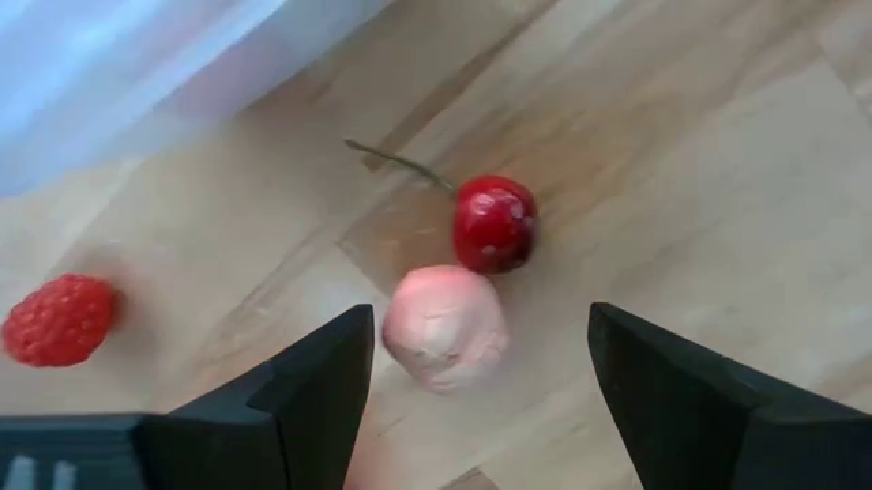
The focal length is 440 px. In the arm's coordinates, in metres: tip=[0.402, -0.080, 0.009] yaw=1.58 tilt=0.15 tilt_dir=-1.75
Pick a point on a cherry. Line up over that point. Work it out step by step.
Cherry: at (493, 225)
Going straight down, the gripper lands at: (488, 320)
Offset right in the image ≈ 0.000 m
Offset up in the image ≈ 0.026 m
Image right, in the arm's axes = (cos(yaw), sin(yaw)) = (cos(1.58), sin(1.58)) = (-0.009, 1.000)
Image up, in the arm's axes = (-sin(yaw), cos(yaw)) = (-1.000, -0.009)
Move = offset right * image right + offset up * image up = 0.000 * (-0.009, 1.000) + 0.026 * (-1.000, -0.009) = (-0.026, 0.000) m
New position = tip + move = (0.402, -0.080) + (-0.026, 0.000) = (0.376, -0.080) m
Distance to move = sqrt((-0.026)^2 + 0.000^2) = 0.026 m
Lined up before the move (within 0.02 m)? 0.026 >= 0.02, so no
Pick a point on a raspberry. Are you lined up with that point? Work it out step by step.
Raspberry: at (59, 320)
Going straight down, the gripper lands at: (488, 320)
Offset right in the image ≈ -0.117 m
Offset up in the image ≈ -0.006 m
Image right, in the arm's axes = (cos(yaw), sin(yaw)) = (cos(1.58), sin(1.58)) = (-0.009, 1.000)
Image up, in the arm's axes = (-sin(yaw), cos(yaw)) = (-1.000, -0.009)
Move = offset right * image right + offset up * image up = -0.117 * (-0.009, 1.000) + (-0.006) * (-1.000, -0.009) = (0.007, -0.117) m
New position = tip + move = (0.402, -0.080) + (0.007, -0.117) = (0.409, -0.197) m
Distance to move = sqrt(0.007^2 + (-0.117)^2) = 0.117 m
Lined up (within 0.02 m)? 0.117 >= 0.02, so no
